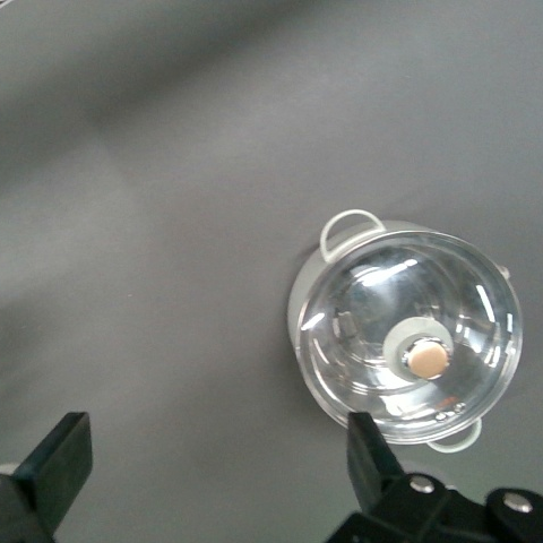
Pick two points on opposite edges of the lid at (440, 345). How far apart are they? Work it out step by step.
Actual size ≈ 23.2 cm
Edges: (308, 298), (513, 372)
Apparent size = √((513 − 308)² + (372 − 298)²) = 218 px
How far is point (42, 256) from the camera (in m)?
0.606
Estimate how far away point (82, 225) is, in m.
0.597
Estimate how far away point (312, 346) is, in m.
0.489
